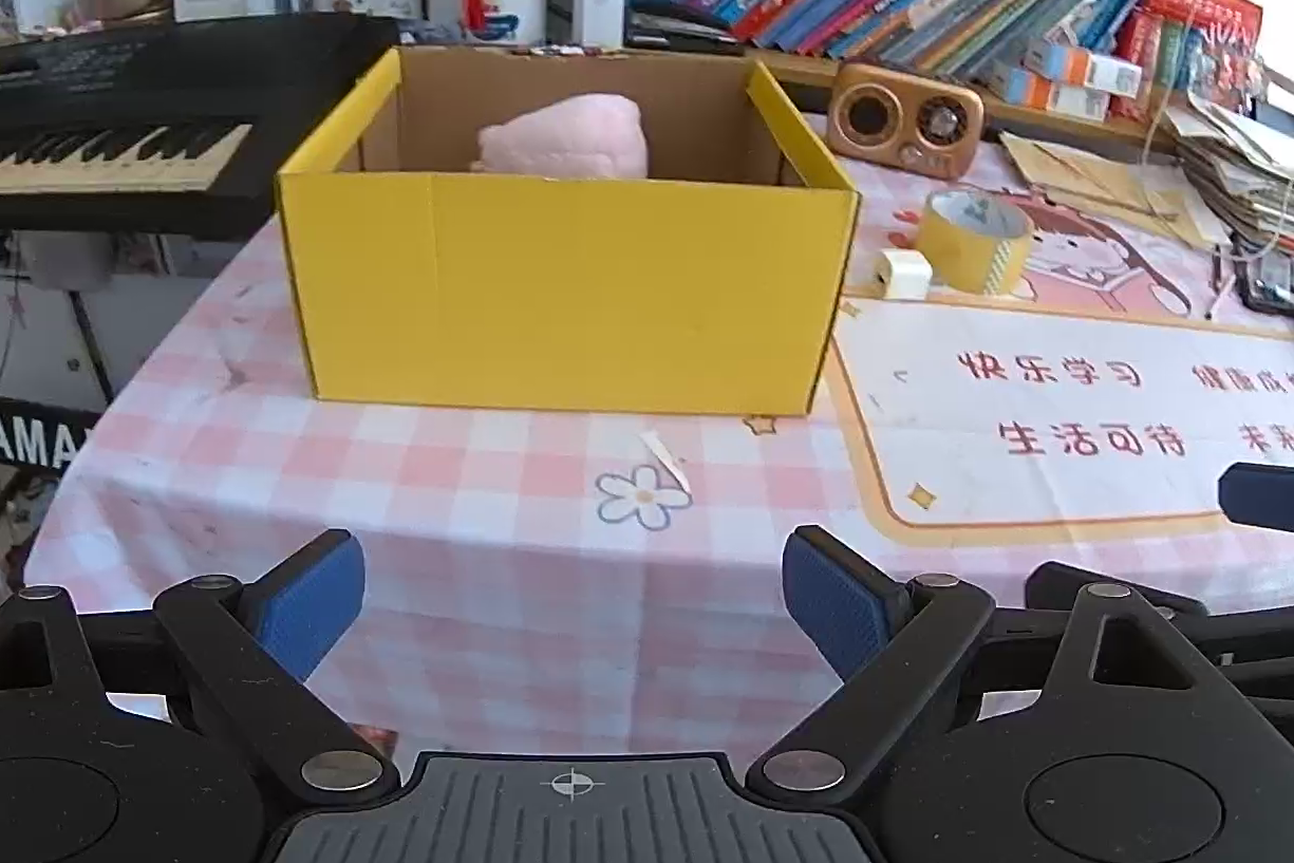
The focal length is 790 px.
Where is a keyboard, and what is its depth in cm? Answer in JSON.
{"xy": [165, 132], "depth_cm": 62.4}
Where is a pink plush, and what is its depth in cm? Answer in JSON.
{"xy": [582, 136], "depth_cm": 42.1}
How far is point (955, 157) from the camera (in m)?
0.618
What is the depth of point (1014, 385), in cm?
39.4
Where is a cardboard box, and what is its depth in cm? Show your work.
Location: (442, 284)
Edges: (282, 222), (849, 239)
Apparent size = √((849 − 282)² + (239 − 222)²) = 567 px
Actual size ≈ 23.3 cm
Depth = focal length × actual size ÷ apparent size = 790 × 23.3 ÷ 567 = 32.5 cm
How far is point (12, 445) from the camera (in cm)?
89.3
